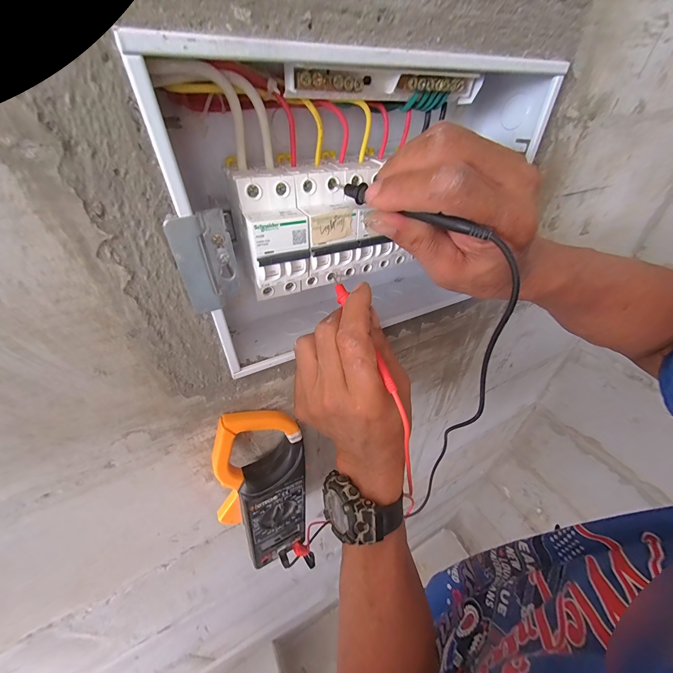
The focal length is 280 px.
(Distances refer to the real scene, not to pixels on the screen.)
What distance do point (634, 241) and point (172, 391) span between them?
2.316 feet

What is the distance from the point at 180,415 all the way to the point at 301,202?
185mm

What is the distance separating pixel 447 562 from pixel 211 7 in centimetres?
177.2

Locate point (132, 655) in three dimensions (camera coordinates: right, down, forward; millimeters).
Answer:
(-318, 495, 442)

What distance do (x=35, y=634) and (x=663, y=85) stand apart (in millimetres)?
851

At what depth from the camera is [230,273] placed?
188mm

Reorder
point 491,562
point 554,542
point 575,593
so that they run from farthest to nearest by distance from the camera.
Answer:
point 491,562 > point 554,542 > point 575,593

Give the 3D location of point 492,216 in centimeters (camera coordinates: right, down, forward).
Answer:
(7.9, -6.1, 14.4)

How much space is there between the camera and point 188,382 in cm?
21.2

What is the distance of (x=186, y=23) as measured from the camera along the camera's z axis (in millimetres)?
116

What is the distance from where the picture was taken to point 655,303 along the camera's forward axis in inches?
10.05

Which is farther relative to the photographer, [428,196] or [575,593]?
[575,593]

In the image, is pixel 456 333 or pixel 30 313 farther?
pixel 456 333

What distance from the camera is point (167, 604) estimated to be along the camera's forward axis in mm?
405

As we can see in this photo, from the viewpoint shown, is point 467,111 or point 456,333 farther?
point 456,333

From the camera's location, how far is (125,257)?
15.1 cm

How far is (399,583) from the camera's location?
24.1cm

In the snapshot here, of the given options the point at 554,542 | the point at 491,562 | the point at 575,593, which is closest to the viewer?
the point at 575,593

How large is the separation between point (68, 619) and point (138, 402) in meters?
0.322

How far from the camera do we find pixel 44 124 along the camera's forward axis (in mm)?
112

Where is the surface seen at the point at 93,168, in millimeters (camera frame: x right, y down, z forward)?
(-108, -75, 126)

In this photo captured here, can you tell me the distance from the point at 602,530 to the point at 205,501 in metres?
0.394

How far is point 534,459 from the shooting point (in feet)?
2.682
